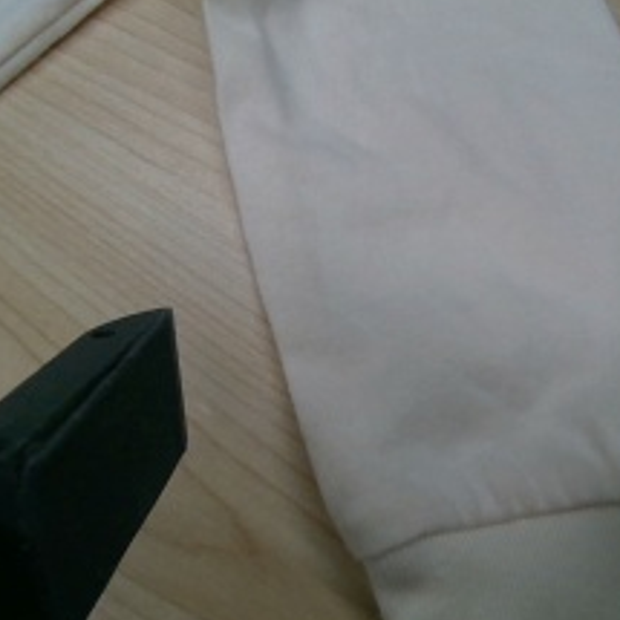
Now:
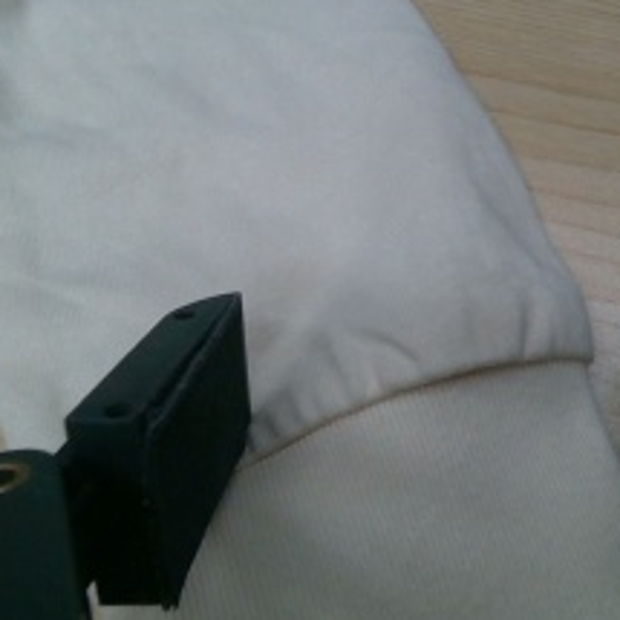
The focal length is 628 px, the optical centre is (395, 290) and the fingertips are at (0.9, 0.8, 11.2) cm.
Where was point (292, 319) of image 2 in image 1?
[548, 390]
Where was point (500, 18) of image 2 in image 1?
out of view
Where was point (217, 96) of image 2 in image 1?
[483, 150]
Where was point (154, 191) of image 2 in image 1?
[425, 232]
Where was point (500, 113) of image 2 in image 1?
out of view
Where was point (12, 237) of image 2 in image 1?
[298, 246]
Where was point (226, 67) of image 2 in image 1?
[491, 122]
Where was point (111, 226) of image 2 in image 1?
[389, 258]
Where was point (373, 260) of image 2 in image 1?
out of view
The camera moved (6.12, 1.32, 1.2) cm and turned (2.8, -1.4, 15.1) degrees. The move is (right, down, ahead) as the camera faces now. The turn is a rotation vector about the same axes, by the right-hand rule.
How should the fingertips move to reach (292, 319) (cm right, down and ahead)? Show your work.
In image 1: (548, 390)
Lens distortion: small
Corrected for the turn = (548, 390) rotated by (-2.8, 1.4, -15.1) degrees = (591, 376)
Disparity in x = 591 - 292 = 299 px
Pixels from centre = 591 - 395 = 196 px
Depth = (focal length × move right - pixels from centre × move ahead) / disparity = (628 × 6.12 - 196 × 1.2) / 299 = (3843.36 - 235.2) / 299 = 3608.16 / 299 = 12.1 cm
Right of the camera = (x - centre x) × depth / focal length = (292 - 395) × 12.1 / 628 = -2.0 cm
Down from the camera = (y - centre y) × depth / focal length = (319 - 290) × 12.1 / 628 = 0.6 cm
From the fingertips = (right, down, depth) - fingertips = (-2.0, 0.6, 12.1) - (0.9, 0.8, 11.2) = (-2.9, -0.2, 0.9) cm
Would closing now pinch that exact spot? maybe
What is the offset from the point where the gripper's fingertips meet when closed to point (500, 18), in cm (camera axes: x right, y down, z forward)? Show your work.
In image 1: out of view, so can't triangulate
Depth ≈ 16.2 cm
Right of the camera = (x - centre x) × depth / focal length = (500 - 395) × 16.2 / 628 = 2.7 cm
Down from the camera = (y - centre y) × depth / focal length = (18 - 290) × 16.2 / 628 = -7.0 cm
From the fingertips = (right, down, depth) - fingertips = (2.7, -7.0, 16.2) - (0.9, 0.8, 11.2) = (1.8, -7.8, 5.0) cm
Would closing now pinch that exact spot? no
